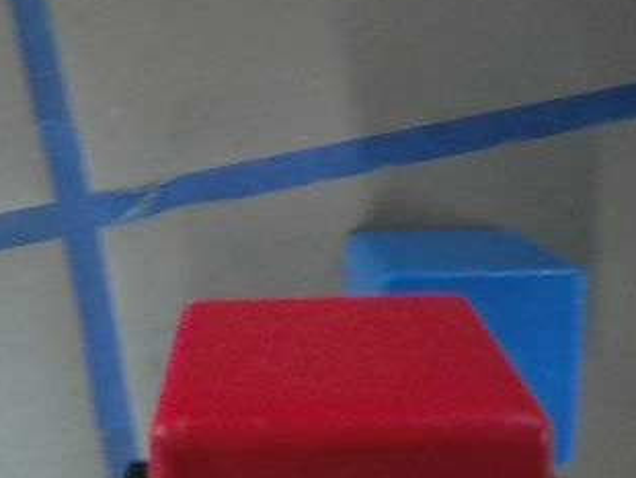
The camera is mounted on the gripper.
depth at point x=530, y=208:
28 centimeters
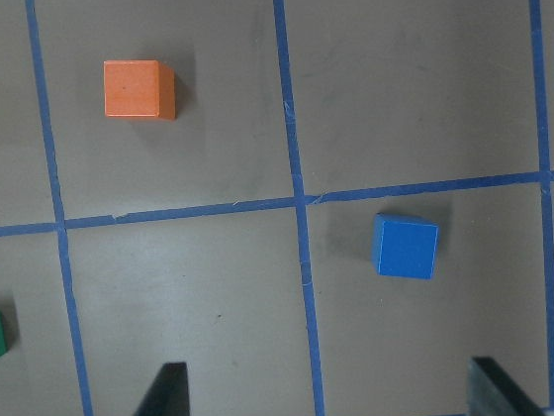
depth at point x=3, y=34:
46 centimeters
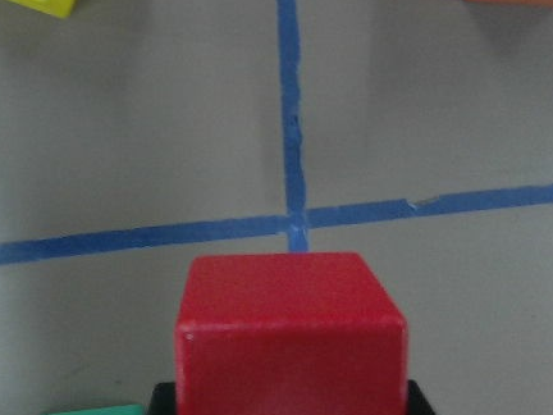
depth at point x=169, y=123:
26 centimeters
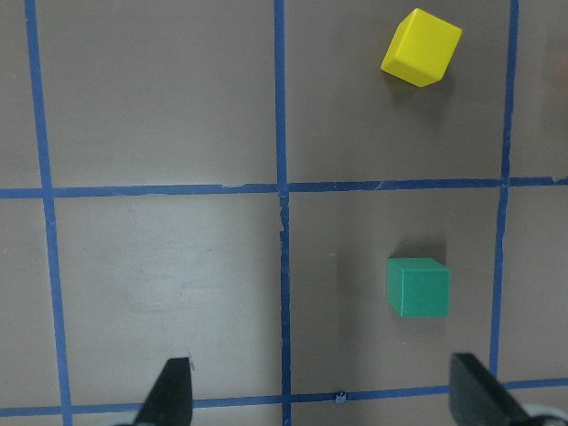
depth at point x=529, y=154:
46 centimeters
